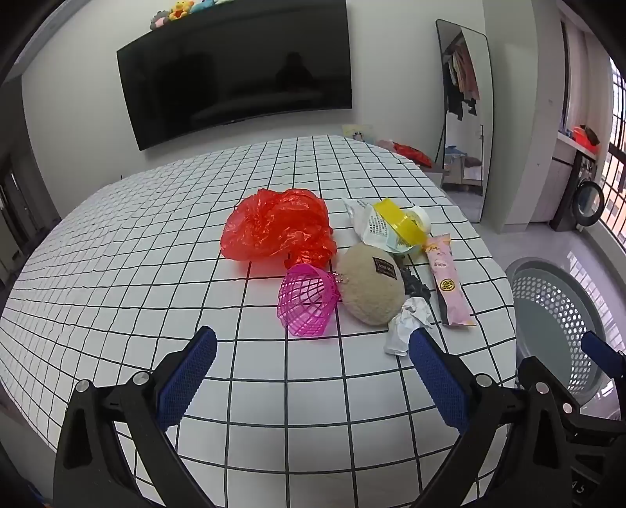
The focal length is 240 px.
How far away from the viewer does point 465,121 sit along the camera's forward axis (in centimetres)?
109.3

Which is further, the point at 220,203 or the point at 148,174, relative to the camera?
the point at 148,174

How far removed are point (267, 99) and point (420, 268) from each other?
1317 mm

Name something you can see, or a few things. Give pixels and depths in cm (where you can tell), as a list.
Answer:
- white printed packet (376, 229): 22.7 cm
- long pink snack wrapper (448, 279): 20.5 cm
- dark label (384, 267): 19.2 cm
- black grid (157, 242): 32.9 cm
- pink plastic mesh cup (307, 299)
- crumpled red plastic bag (276, 225): 23.0 cm

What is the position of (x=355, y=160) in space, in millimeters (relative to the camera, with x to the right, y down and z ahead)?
(93, -220, 487)

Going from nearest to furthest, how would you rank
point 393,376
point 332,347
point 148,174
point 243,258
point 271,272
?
point 393,376
point 332,347
point 243,258
point 271,272
point 148,174

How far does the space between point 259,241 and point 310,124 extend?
1335mm

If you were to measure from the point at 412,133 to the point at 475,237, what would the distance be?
4.489 feet

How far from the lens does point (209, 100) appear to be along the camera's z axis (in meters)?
1.062

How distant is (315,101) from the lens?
1.143 m

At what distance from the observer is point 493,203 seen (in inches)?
53.75

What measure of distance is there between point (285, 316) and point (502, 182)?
5.872ft

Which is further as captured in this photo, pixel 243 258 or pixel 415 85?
pixel 415 85

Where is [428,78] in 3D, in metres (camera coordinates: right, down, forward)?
(0.712, -1.131, 1.026)

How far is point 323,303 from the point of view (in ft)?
0.652

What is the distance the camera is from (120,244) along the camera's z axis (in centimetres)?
34.2

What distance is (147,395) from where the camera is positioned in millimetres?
56

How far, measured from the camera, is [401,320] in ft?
0.565
